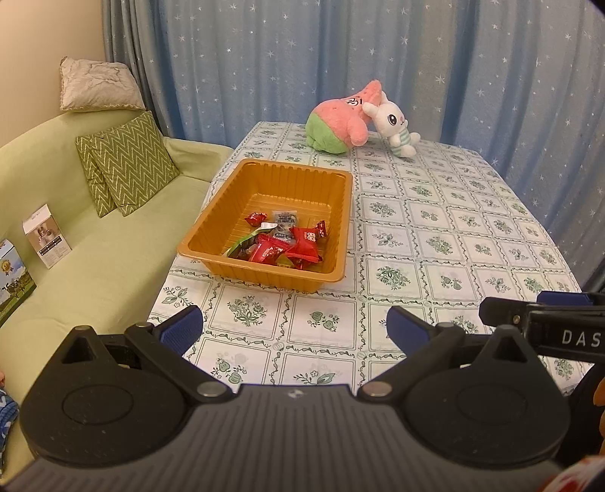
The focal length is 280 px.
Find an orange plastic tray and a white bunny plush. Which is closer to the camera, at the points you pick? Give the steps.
Orange plastic tray: pixel (227, 201), depth: about 46.1 cm
White bunny plush: pixel (395, 127), depth: about 66.9 cm
Compare the depths: 46.1 < 66.9
Closer to the camera: orange plastic tray
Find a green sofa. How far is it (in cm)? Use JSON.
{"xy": [95, 265], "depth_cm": 83.3}
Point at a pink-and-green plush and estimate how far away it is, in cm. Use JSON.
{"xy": [340, 121], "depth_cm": 64.6}
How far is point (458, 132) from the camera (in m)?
0.880
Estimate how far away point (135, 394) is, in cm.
5.2
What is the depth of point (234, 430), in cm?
4.7
